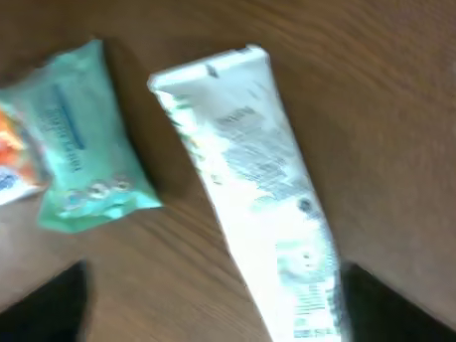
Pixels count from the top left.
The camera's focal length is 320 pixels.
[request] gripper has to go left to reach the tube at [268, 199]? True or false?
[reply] false
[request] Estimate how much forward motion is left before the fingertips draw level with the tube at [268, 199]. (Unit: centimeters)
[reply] 9.5 cm
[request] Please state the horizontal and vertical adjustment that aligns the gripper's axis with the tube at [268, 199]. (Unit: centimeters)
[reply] right: 3.4 cm, down: 3.0 cm
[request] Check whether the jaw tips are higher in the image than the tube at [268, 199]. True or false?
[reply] false
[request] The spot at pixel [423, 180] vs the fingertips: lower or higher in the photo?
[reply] higher
